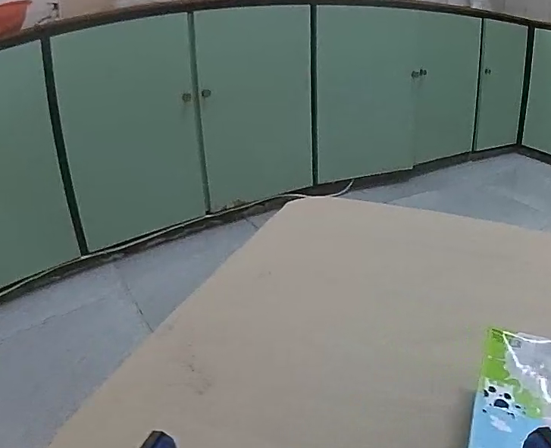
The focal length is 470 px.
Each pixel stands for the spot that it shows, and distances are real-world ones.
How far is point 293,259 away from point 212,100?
1.189 meters

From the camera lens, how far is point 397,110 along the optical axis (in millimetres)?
1798

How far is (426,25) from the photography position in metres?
1.708

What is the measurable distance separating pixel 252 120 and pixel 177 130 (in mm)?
256

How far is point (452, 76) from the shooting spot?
1.880 m

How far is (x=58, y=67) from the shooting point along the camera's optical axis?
1.157 metres

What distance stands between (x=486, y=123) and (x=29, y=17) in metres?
2.079

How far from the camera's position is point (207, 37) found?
1347 mm

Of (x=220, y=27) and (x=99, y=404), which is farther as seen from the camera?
(x=220, y=27)

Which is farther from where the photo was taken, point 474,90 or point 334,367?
point 474,90

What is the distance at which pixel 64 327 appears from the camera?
1161mm

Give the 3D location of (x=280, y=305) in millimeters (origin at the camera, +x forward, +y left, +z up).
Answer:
(294, -3, -52)

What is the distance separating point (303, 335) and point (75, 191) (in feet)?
4.039

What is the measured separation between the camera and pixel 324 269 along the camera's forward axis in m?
0.329

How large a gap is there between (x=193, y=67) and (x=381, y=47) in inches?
28.60

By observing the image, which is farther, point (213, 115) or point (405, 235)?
point (213, 115)

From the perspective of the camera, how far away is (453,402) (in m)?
0.204

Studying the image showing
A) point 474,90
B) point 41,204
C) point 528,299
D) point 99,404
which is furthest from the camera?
point 474,90

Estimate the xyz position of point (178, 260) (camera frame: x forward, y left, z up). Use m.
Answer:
(1.419, 0.302, -0.106)

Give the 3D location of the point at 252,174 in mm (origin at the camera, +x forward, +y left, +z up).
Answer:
(1603, 80, 171)

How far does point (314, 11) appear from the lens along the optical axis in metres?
1.476

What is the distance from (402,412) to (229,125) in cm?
137.1

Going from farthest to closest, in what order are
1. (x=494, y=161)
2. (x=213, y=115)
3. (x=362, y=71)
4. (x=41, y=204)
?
1. (x=494, y=161)
2. (x=362, y=71)
3. (x=213, y=115)
4. (x=41, y=204)
